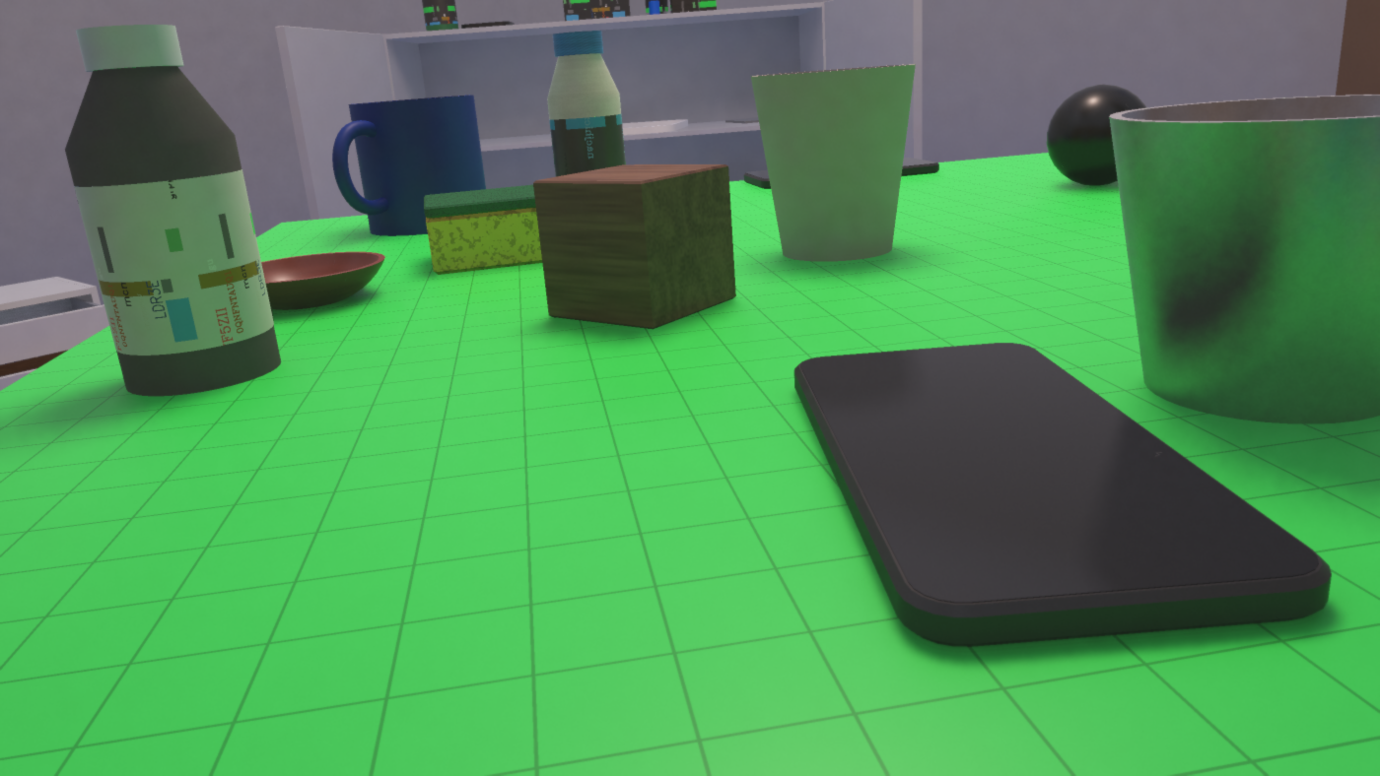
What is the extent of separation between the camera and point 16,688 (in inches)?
6.90

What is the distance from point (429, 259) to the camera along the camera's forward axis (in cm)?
58.9

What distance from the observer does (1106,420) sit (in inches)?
9.40

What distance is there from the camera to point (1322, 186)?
223 millimetres

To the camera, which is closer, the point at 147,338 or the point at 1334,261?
the point at 1334,261

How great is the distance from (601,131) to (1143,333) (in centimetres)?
40.2

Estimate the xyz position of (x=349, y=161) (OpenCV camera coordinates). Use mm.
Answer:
(-568, -379, 1657)

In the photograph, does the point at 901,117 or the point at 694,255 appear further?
the point at 901,117

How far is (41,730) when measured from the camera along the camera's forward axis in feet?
0.534

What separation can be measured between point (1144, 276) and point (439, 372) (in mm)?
228

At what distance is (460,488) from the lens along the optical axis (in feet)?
0.814

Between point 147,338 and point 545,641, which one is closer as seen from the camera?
point 545,641

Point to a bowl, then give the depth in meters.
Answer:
(319,286), 0.459 meters

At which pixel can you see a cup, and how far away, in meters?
(835, 158), 0.472 meters

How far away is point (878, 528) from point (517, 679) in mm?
74

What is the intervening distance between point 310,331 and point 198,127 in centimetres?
11.3

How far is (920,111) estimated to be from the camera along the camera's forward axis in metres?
1.534

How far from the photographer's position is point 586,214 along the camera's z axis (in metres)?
0.391

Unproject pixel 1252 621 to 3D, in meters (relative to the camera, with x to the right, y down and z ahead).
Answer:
(0.094, 0.039, 0.166)
